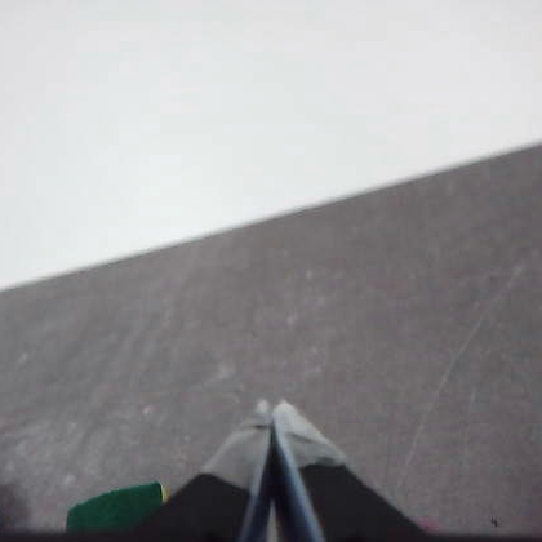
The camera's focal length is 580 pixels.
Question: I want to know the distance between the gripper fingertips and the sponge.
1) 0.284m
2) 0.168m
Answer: 1

